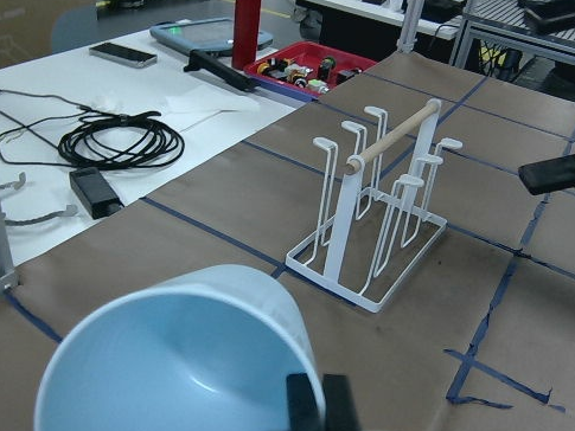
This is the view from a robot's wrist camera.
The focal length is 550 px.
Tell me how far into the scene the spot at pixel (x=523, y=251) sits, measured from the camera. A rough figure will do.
around 77 cm
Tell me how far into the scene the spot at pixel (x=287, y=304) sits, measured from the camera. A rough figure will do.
around 19 cm
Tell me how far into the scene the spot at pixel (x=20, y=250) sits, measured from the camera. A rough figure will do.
around 77 cm
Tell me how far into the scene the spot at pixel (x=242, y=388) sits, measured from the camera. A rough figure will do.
around 21 cm
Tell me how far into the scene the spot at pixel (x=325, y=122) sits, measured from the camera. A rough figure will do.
around 105 cm
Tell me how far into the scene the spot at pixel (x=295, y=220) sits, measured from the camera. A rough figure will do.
around 77 cm
